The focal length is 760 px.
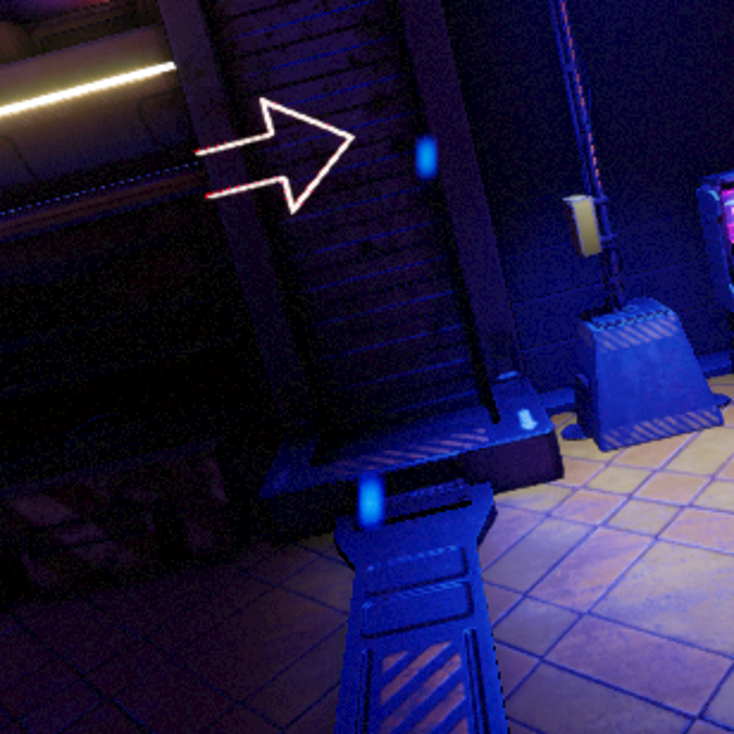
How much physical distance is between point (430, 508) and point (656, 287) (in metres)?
3.52

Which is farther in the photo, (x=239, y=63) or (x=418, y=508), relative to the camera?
(x=239, y=63)

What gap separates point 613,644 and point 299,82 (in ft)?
18.0

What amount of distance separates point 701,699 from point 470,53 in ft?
18.9

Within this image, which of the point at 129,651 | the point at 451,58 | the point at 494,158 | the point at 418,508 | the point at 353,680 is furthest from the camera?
the point at 494,158

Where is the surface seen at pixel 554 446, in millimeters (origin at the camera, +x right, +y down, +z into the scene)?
(1530, 622, 6179)

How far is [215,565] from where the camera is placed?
648 centimetres

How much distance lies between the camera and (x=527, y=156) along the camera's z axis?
289 inches

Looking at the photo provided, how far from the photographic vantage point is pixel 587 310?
696 centimetres

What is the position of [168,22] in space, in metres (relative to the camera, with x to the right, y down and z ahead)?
(-1.80, -3.17, 6.82)

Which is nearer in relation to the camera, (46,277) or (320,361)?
(320,361)

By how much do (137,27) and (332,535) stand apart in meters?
5.82

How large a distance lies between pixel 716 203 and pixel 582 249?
1.13m

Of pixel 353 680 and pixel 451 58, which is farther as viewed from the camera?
pixel 451 58

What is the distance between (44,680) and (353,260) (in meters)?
4.30

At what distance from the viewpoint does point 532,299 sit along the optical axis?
7.73 m

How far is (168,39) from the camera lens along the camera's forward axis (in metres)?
6.87

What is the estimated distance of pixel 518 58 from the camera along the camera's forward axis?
23.3 ft

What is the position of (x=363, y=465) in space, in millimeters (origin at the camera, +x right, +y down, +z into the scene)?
(-11, 799, 6482)

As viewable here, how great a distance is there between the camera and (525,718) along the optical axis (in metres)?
3.93

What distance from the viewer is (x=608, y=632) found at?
4348 millimetres

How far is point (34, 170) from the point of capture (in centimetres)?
784

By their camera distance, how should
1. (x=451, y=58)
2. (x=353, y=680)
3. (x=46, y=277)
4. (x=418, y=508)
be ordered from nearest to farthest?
1. (x=353, y=680)
2. (x=418, y=508)
3. (x=451, y=58)
4. (x=46, y=277)
